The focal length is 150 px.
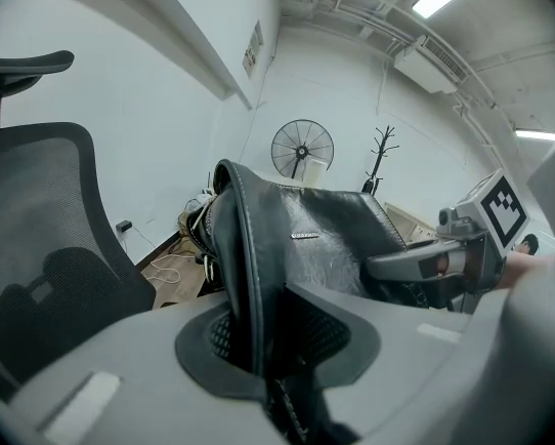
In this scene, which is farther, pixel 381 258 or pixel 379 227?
pixel 379 227

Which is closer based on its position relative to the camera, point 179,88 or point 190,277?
point 179,88

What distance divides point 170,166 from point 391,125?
2853 mm

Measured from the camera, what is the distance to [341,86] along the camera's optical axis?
162.7 centimetres

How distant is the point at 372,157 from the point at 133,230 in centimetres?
273.8

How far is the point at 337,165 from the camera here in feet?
6.529

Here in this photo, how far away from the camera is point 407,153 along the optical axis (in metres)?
1.936

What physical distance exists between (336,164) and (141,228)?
2222mm

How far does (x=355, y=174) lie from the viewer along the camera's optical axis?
2.035 meters

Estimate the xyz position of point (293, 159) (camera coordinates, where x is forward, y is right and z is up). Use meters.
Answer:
(1.786, 0.198, 0.767)

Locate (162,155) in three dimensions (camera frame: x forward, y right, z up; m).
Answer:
(0.759, -0.707, 0.408)

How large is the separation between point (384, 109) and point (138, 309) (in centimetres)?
310.4

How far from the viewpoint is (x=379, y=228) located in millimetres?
171

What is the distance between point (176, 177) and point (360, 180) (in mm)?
2259

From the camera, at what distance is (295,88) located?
1.639 metres

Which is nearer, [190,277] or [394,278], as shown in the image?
[394,278]

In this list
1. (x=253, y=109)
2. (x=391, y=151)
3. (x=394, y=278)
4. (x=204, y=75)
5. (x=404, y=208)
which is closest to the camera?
(x=394, y=278)

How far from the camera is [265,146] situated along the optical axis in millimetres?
1864

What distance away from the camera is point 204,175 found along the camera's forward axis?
136.7 centimetres

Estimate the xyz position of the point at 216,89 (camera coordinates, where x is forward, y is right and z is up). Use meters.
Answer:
(1.007, -0.516, 1.140)

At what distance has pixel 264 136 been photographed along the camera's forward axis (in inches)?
71.91

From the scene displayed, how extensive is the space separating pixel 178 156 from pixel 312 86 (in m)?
1.944

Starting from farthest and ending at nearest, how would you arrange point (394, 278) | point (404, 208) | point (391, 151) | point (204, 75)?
point (404, 208) → point (391, 151) → point (204, 75) → point (394, 278)
